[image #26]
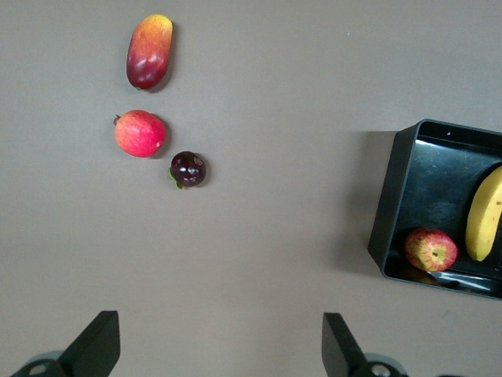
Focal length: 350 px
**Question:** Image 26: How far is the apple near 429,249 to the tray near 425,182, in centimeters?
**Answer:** roughly 12 centimeters

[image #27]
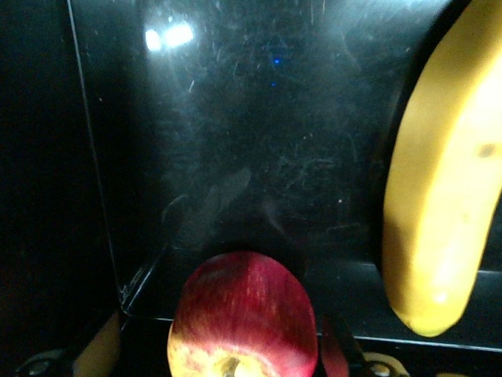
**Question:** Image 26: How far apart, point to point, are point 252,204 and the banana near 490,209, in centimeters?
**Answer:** They're about 39 centimeters apart.

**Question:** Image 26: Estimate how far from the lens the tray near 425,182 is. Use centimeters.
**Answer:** 61 centimeters from the camera.

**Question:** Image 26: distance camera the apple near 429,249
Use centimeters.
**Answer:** About 55 centimeters.

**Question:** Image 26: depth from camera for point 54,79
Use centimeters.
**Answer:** 61 centimeters or so.

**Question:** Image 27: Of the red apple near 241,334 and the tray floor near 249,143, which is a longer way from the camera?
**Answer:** The tray floor is more distant.

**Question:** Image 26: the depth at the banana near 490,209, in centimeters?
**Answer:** Roughly 57 centimeters.

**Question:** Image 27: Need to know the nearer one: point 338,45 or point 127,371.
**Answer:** The nearer one is point 338,45.

